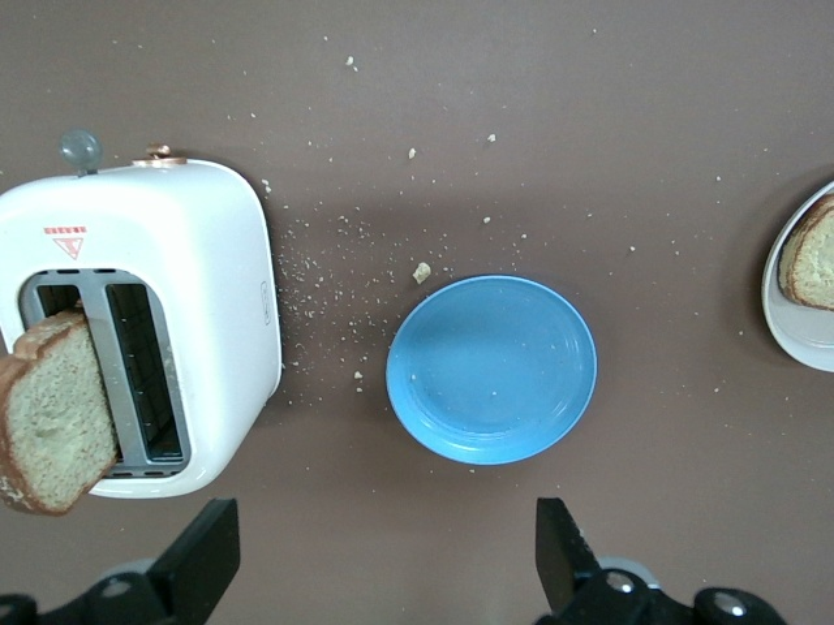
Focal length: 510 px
Q: How should I move — left/right, up/down — so the gripper aims at the toaster @ (184, 300)? A rough figure will do.
A: left 134 millimetres and up 60 millimetres
Q: For alignment with the blue plate @ (494, 369), what lateral step should the arm take? A rough figure will do.
A: right 81 millimetres
